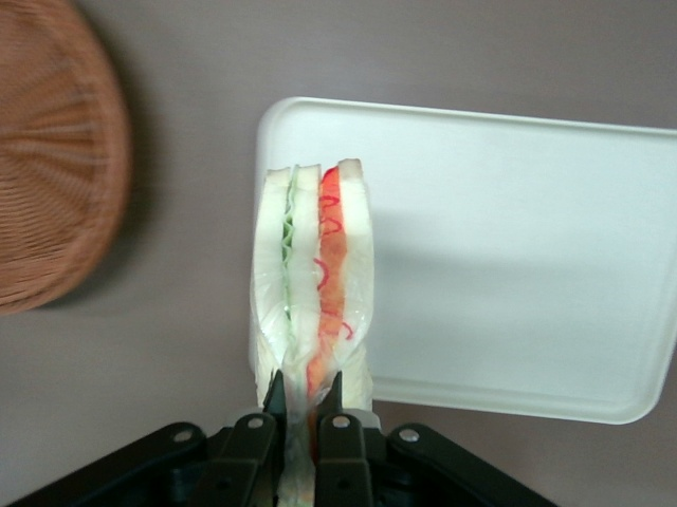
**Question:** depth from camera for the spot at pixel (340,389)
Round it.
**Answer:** About 0.14 m.

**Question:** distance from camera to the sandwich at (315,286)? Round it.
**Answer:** About 0.15 m.

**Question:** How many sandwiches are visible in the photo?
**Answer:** There is one sandwich visible.

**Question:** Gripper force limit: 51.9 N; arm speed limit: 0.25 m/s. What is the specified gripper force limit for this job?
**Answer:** 51.9 N

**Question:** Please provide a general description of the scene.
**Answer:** A black gripper is holding a wrapped sandwich with white bread and green and orange-red layers. The sandwich is over the left edge of a white rectangular tray on a grey surface. A round brown woven item is partly visible at the upper left.

